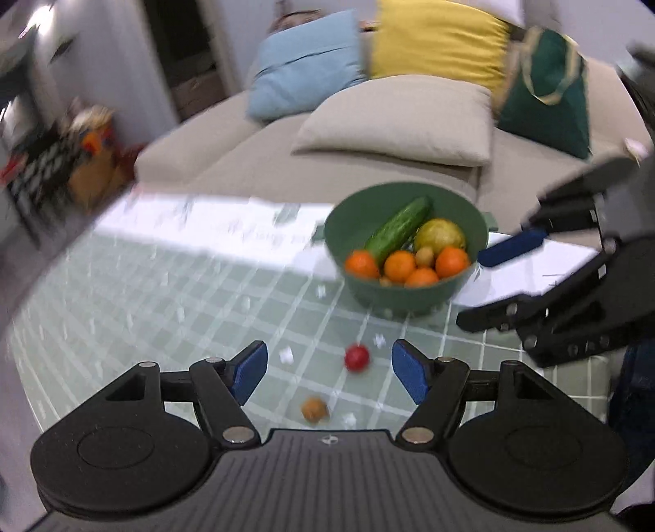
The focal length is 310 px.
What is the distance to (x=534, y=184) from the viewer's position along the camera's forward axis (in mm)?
476

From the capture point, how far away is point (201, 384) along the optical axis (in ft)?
0.273

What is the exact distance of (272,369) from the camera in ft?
1.087

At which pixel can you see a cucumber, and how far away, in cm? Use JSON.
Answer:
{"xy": [399, 228], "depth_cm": 37.7}

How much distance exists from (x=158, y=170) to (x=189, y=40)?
14.047 ft

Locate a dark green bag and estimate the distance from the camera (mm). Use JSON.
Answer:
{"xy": [544, 90], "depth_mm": 448}

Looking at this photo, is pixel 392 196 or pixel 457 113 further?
pixel 457 113

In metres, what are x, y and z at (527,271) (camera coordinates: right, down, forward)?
(0.272, -0.004, 0.357)

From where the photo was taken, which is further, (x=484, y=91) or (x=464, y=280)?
(x=484, y=91)

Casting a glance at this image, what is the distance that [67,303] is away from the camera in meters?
0.487

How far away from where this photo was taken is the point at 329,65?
2.727 feet

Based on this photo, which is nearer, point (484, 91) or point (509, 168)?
point (509, 168)

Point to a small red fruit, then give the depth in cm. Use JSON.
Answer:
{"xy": [357, 357], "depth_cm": 30.1}

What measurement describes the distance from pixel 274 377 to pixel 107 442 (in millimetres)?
292

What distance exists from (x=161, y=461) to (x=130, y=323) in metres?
0.474

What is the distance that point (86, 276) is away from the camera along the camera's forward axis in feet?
1.767

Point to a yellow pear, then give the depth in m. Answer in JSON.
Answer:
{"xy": [440, 235], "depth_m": 0.349}

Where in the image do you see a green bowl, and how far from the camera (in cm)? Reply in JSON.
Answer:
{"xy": [401, 296], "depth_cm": 28.7}

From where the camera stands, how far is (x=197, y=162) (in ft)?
2.666

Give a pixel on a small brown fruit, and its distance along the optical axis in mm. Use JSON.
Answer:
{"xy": [314, 409], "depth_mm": 270}

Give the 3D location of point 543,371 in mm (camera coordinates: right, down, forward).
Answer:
(235, 107, 261)

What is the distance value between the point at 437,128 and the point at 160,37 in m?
4.770

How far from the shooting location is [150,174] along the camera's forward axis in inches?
33.25
